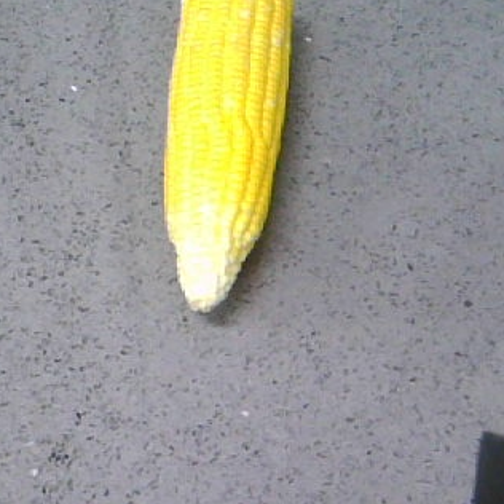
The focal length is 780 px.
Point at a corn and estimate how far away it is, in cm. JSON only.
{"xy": [230, 70], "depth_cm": 32.1}
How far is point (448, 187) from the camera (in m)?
0.351
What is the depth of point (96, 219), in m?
0.333
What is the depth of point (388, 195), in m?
0.346
